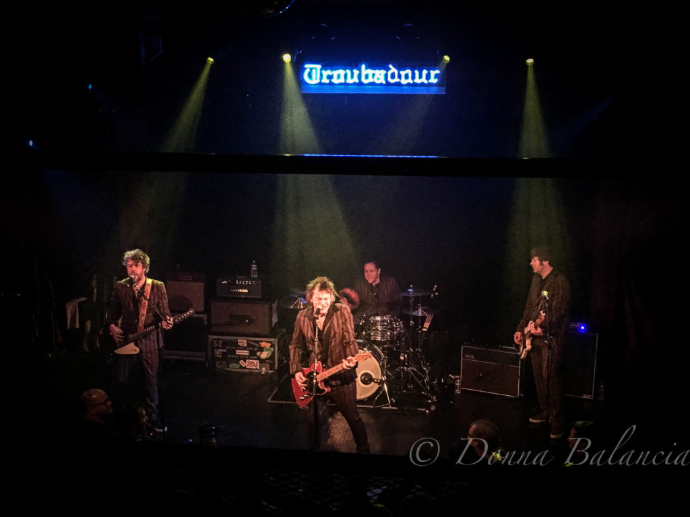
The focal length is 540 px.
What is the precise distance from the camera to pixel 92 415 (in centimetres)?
399

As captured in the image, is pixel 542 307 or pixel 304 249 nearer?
pixel 542 307

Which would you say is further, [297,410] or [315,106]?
[315,106]

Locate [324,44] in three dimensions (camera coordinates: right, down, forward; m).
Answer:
(-0.29, -3.00, 7.49)

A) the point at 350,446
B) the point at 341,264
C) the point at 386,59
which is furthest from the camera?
the point at 341,264

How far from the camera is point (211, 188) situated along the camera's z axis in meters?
9.16

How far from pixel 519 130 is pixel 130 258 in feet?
19.4

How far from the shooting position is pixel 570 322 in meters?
7.53

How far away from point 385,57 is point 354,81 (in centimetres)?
56

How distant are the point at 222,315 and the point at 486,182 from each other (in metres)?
4.60

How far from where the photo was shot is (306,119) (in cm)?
868

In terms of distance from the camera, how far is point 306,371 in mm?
4980

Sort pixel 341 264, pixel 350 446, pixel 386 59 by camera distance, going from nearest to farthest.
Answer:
pixel 350 446, pixel 386 59, pixel 341 264

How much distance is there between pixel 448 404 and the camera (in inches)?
269

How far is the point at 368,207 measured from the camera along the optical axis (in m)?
8.94

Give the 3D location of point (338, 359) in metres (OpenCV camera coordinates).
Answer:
(-0.06, 0.91, 4.87)

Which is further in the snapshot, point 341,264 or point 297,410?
point 341,264

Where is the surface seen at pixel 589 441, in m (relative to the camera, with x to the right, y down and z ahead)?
(1.70, 1.28, 3.74)

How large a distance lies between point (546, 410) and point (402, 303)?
3.03 metres

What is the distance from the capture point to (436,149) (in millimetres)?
8398

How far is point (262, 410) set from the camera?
21.7 ft

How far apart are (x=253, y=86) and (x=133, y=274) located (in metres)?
4.21

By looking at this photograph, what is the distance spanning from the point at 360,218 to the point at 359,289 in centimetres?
150
